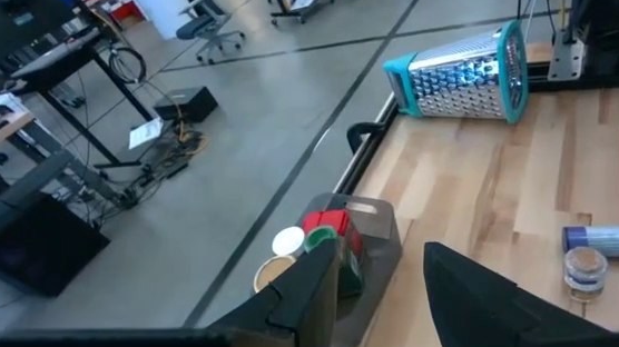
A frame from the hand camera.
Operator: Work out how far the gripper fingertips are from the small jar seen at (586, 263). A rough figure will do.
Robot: Distance is 35 cm.
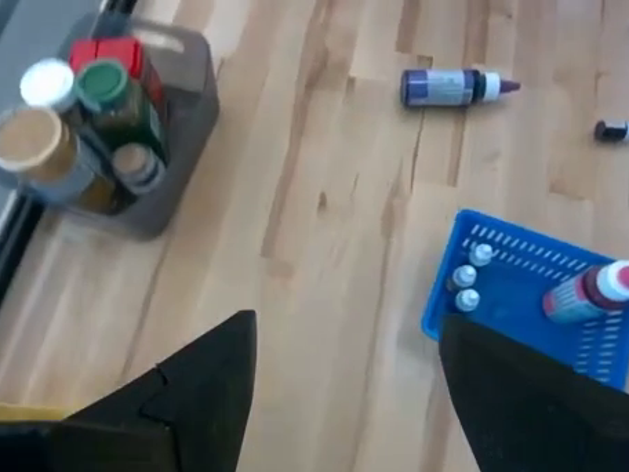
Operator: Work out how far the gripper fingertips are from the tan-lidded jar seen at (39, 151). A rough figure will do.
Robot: Distance is 34 cm.
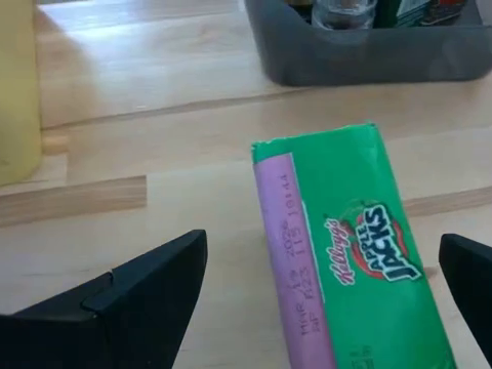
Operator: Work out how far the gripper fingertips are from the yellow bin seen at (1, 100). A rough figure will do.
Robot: Distance is 22 cm.
